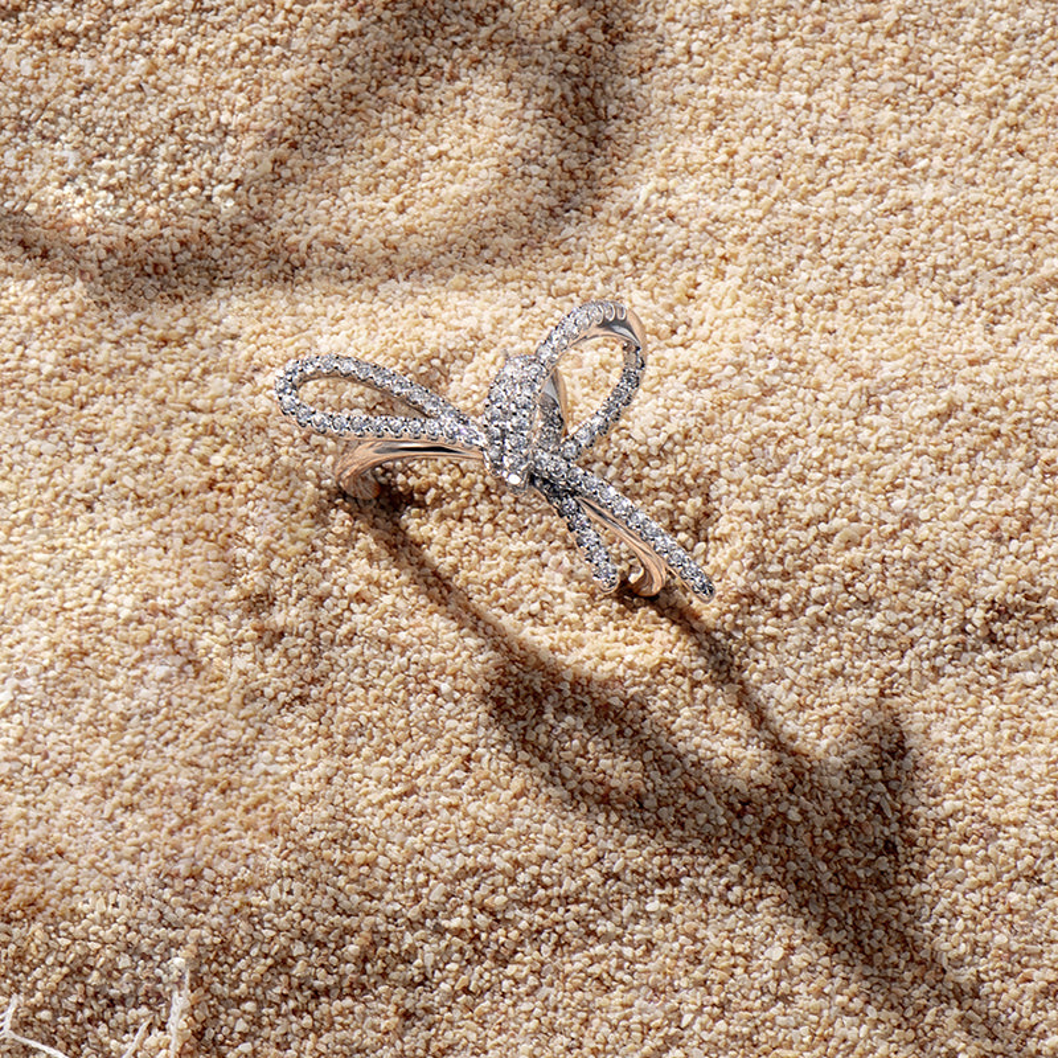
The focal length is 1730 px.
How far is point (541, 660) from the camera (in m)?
0.099
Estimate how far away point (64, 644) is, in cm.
9.7
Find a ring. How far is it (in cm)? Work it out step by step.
Position in the image: (513, 441)
Edges: (287, 365), (712, 583)
Size in the image = sqrt((712 - 287)^2 + (583 - 365)^2) = 478 px
Actual size: about 2.6 cm
Distance = focal length * actual size / size in the image = 1730 * 2.6 / 478 = 9.4 cm
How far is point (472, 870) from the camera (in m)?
0.096
